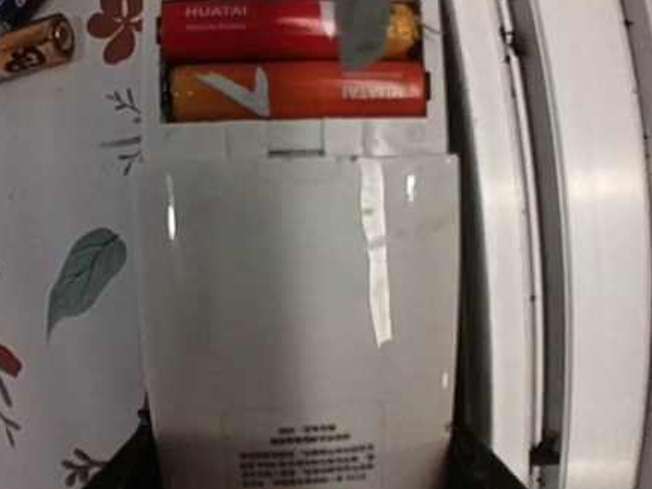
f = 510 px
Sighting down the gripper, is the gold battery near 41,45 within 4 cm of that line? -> No
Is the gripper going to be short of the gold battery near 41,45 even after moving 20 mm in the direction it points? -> Yes
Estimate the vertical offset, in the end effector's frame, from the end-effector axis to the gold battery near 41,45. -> Up: 7.4 cm
